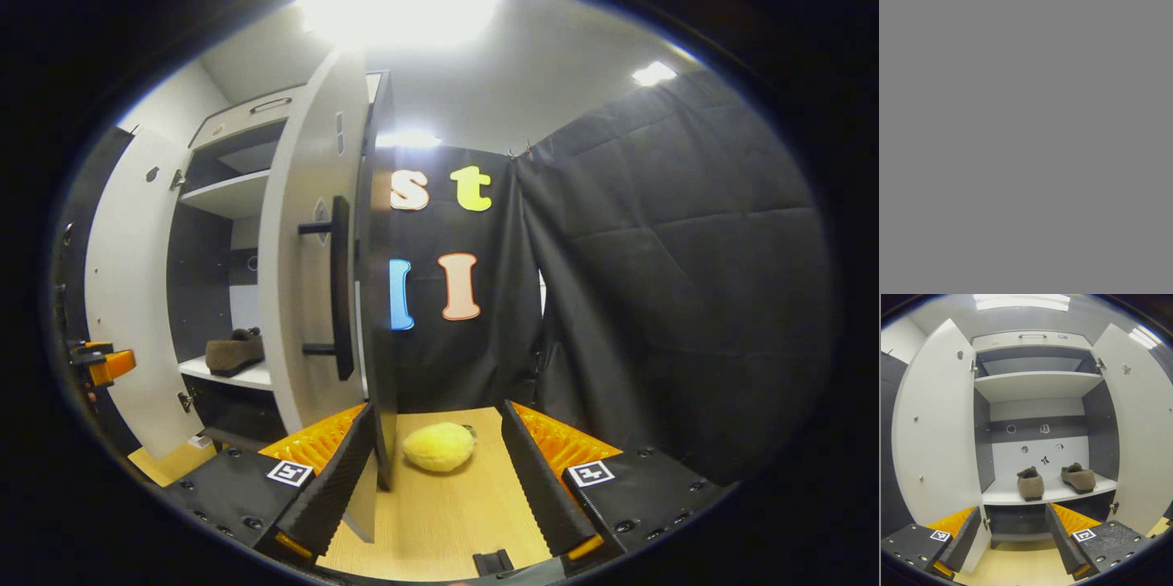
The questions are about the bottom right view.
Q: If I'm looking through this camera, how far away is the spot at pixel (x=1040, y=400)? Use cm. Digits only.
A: 66.8
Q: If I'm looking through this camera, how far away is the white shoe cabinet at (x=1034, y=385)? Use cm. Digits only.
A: 50.0
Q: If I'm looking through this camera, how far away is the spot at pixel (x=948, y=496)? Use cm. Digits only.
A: 21.3
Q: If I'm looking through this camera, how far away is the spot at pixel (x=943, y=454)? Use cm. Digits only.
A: 22.3
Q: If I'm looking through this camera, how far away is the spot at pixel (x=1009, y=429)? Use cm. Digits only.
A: 65.5
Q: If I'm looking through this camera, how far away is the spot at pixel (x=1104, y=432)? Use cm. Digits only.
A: 49.5
